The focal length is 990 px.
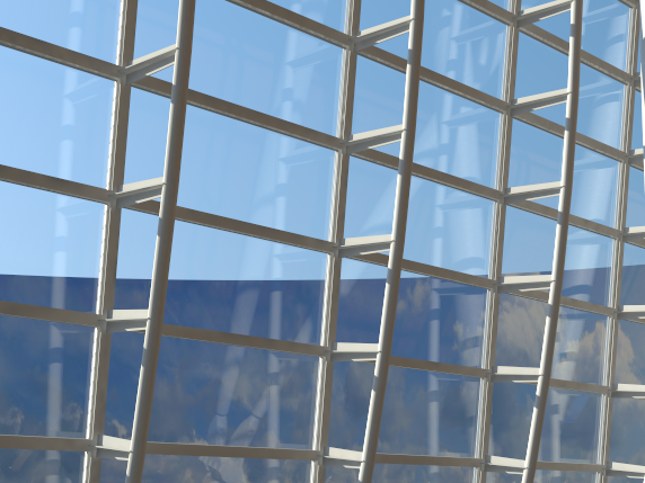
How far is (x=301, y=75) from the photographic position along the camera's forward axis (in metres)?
10.7

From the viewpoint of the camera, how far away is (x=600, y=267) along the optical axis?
14.2 m

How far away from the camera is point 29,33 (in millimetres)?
8752

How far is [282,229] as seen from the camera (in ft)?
34.1

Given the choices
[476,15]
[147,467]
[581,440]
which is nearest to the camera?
[147,467]

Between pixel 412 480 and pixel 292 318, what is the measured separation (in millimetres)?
2596

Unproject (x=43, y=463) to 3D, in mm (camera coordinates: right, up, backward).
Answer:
(-2417, -1904, -8383)

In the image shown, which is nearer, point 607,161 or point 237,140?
point 237,140

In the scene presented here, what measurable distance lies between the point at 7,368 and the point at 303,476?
137 inches

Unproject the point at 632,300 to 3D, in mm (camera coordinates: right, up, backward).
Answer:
(4530, -865, -14676)

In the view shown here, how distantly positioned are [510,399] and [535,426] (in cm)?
107

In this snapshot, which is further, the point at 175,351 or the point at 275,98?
the point at 275,98

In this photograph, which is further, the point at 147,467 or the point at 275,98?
the point at 275,98

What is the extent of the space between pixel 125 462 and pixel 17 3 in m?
4.04

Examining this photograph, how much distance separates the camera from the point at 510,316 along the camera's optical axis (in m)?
12.8

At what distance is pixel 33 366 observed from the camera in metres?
8.43

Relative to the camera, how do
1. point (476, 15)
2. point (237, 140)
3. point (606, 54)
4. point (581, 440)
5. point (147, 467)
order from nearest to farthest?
point (147, 467)
point (237, 140)
point (476, 15)
point (581, 440)
point (606, 54)

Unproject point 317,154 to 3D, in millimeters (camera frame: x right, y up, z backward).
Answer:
(-56, 897, -10807)

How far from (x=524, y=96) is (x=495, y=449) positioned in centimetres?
455

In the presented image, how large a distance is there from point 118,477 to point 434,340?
14.6ft

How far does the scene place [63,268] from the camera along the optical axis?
28.6 feet

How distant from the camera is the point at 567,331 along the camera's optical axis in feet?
44.6

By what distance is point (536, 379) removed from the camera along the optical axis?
11.8 metres
